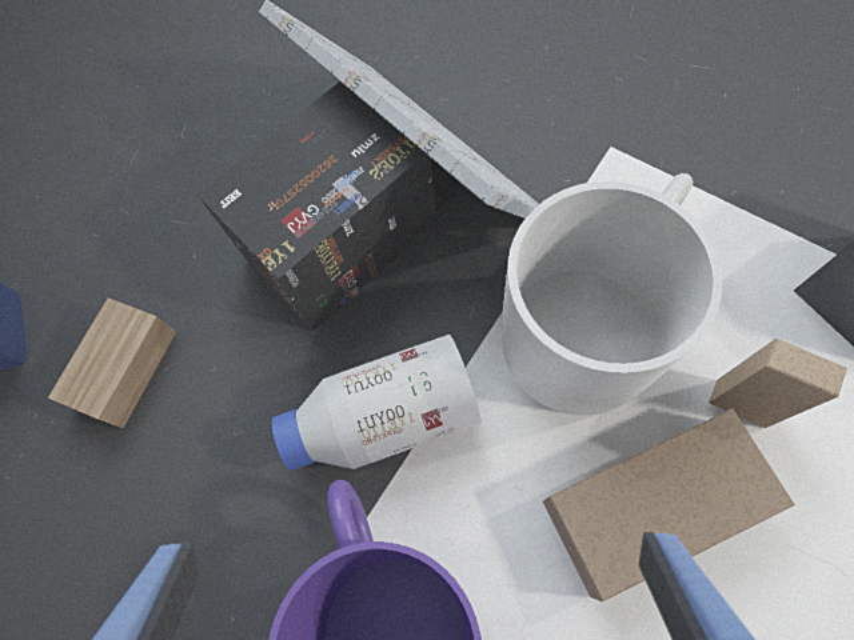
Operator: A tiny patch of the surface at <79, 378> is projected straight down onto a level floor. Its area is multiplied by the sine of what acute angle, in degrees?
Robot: ~90°
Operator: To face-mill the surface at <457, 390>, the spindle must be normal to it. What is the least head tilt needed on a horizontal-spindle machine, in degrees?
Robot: ~66°
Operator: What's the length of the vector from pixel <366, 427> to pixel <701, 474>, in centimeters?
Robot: ~16.8 cm
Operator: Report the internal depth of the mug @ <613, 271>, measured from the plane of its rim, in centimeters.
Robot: ~9.1 cm
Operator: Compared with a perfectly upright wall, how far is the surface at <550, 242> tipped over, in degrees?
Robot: ~1°
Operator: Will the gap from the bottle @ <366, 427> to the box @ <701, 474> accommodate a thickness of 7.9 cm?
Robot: no
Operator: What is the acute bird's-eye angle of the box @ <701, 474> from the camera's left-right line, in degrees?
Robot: ~24°
